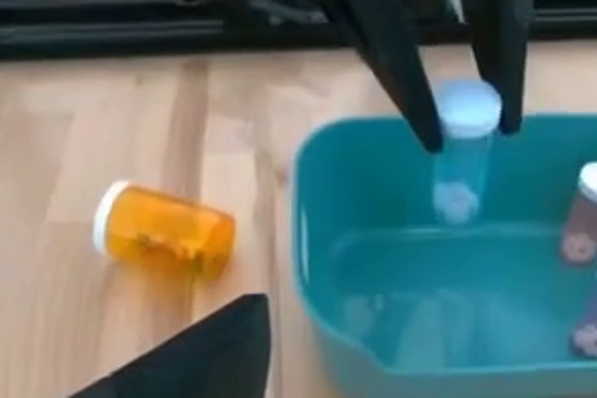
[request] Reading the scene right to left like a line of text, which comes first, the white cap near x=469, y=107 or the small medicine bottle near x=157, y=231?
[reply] the white cap
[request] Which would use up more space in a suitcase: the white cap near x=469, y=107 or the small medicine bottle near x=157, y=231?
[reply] the small medicine bottle
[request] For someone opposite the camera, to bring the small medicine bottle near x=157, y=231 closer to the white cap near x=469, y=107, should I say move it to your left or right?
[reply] left
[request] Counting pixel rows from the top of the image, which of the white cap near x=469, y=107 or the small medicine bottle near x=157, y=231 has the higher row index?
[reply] the small medicine bottle
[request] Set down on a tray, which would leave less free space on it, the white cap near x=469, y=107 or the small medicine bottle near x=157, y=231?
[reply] the small medicine bottle
